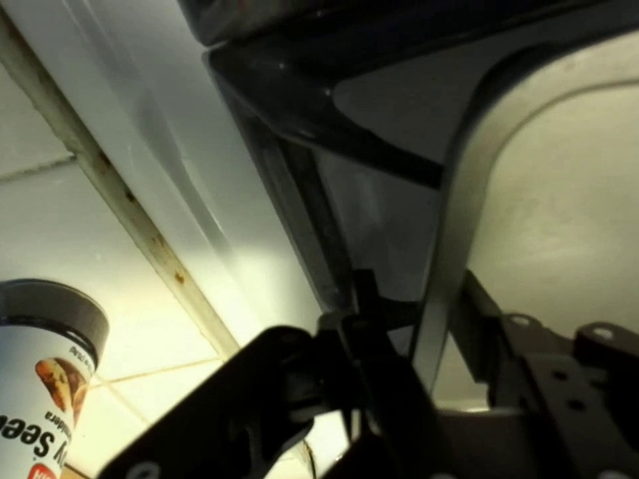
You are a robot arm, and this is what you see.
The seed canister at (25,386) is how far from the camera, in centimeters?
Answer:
Roughly 15.5 centimeters.
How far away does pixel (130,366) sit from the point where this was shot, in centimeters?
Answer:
Pixel (130,366) sits about 22.5 centimeters away.
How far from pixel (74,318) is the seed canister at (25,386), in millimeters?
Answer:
About 31 millimeters.
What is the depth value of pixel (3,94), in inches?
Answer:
Estimated at 5.3 inches.
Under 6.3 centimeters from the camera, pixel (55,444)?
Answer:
No
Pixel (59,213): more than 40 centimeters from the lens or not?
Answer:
No
